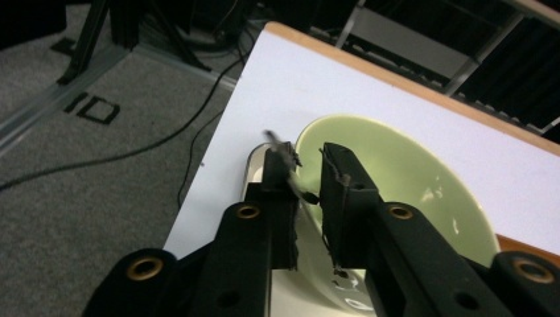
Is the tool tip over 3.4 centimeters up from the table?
yes
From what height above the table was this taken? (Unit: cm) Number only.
15.8
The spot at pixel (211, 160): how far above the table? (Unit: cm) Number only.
0.0
